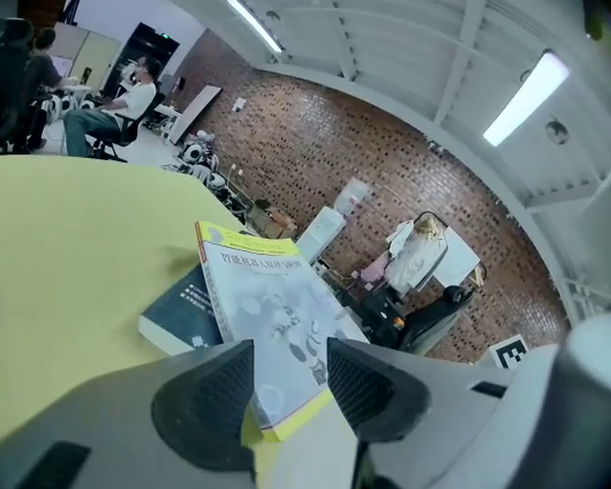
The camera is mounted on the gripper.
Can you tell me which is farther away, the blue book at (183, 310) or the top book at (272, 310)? the top book
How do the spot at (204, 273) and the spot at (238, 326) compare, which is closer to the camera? the spot at (238, 326)
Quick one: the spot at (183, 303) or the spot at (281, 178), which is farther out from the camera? the spot at (281, 178)
